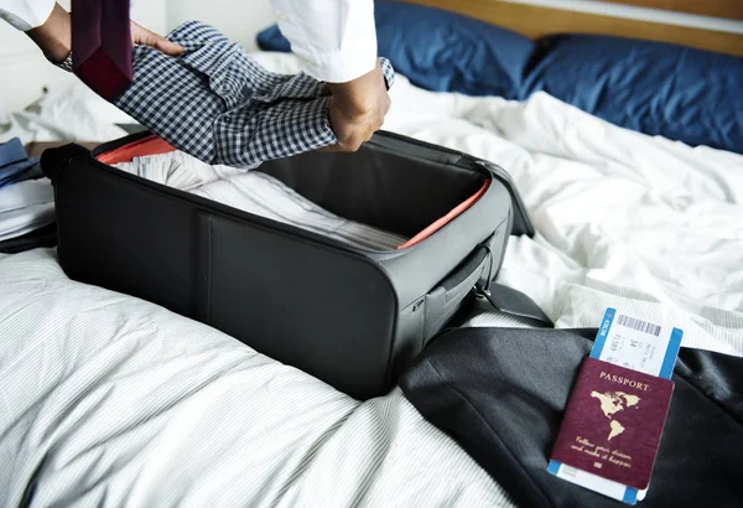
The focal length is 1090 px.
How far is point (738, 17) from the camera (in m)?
2.023
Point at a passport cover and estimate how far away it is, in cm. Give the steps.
Pixel: (613, 423)
Edges: (601, 476), (627, 369)
Size in pixels = sqrt((627 - 601)^2 + (476 - 369)^2) = 110 px
Physical size: about 10.9 cm
Depth = focal length * physical size / size in pixels = 1090 * 10.9 / 110 = 108.0 cm
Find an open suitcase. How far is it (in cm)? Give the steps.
Pixel: (294, 262)
Edges: (60, 232), (546, 317)
Size in pixels = sqrt((546 - 60)^2 + (317 - 232)^2) = 493 px
Physical size: about 55.5 cm
Depth = focal length * physical size / size in pixels = 1090 * 55.5 / 493 = 122.7 cm
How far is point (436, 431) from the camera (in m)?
1.082
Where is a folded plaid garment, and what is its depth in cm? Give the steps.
Pixel: (227, 100)
Edges: (133, 83), (388, 88)
Size in pixels = sqrt((388 - 133)^2 + (88 - 83)^2) = 255 px
Physical size: about 28.5 cm
Depth = focal length * physical size / size in pixels = 1090 * 28.5 / 255 = 121.8 cm
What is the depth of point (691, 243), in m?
1.484
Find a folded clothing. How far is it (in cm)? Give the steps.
Pixel: (256, 196)
Edges: (113, 164), (403, 243)
Size in pixels = sqrt((403 - 113)^2 + (243 - 164)^2) = 301 px
Physical size: about 38.9 cm
Depth = focal length * physical size / size in pixels = 1090 * 38.9 / 301 = 140.9 cm
